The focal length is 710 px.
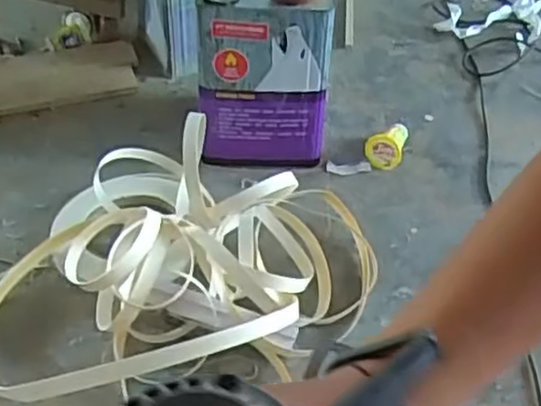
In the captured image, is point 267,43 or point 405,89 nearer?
point 267,43

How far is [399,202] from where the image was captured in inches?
51.88

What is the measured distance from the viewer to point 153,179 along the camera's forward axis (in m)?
1.311

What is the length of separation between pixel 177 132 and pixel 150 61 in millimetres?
259

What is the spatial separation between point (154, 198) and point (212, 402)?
1101 millimetres

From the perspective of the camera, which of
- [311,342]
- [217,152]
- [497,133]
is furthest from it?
[497,133]

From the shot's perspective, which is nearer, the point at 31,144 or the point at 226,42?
the point at 226,42

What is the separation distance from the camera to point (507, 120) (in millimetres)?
1511

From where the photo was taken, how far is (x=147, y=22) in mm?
1562

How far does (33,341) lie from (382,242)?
0.582 metres

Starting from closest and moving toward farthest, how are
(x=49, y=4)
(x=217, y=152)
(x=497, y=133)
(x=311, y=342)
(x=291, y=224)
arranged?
(x=311, y=342) → (x=291, y=224) → (x=217, y=152) → (x=497, y=133) → (x=49, y=4)

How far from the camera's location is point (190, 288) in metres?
1.041

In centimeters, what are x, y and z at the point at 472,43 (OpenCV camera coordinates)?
(50.9, -40.1, 171.5)

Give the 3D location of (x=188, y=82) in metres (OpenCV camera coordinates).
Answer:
(-0.181, -0.270, 1.570)

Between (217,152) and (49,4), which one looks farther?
(49,4)

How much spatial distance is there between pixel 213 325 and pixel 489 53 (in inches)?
41.46

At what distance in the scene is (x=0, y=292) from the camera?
1.115 meters

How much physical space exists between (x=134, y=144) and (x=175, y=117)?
7.10 inches

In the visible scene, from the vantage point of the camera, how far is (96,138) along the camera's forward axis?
1.401 meters

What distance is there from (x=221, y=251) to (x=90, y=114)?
0.596 m

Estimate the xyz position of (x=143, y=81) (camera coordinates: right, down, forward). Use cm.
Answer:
(-27.9, -26.9, 155.8)

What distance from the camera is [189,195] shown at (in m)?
1.158

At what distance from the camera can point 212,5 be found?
1.131 meters
